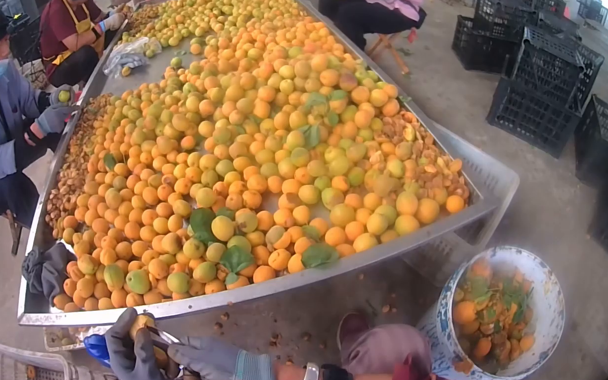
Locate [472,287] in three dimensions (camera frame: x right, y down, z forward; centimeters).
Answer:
(36.5, 22.6, 57.0)

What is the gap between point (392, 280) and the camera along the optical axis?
36.06 inches

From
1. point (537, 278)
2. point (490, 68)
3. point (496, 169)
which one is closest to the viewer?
point (537, 278)

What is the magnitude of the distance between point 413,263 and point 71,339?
123.7 centimetres

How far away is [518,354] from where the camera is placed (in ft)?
1.688

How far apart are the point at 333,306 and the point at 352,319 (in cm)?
8.5

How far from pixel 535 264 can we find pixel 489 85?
4.721ft

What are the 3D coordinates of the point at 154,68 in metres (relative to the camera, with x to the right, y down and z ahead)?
(-0.639, -0.493, 1.096)

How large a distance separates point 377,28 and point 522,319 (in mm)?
1472

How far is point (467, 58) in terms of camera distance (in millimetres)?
1746

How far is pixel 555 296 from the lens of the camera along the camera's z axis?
49.2 cm

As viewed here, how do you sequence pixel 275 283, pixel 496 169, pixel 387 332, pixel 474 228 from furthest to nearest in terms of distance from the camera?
1. pixel 474 228
2. pixel 496 169
3. pixel 275 283
4. pixel 387 332

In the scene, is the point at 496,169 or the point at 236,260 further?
the point at 496,169

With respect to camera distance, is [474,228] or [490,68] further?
[490,68]

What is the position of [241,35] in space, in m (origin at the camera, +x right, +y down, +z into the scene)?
(-0.248, -0.602, 1.066)

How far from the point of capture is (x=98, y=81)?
99.8 cm

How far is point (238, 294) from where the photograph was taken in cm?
46.4

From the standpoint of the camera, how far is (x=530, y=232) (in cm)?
97.3

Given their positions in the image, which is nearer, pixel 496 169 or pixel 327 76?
pixel 327 76

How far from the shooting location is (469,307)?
1.764ft

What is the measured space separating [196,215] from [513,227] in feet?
3.740

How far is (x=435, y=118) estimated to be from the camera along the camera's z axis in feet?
4.836

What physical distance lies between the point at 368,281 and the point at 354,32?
1.141 metres
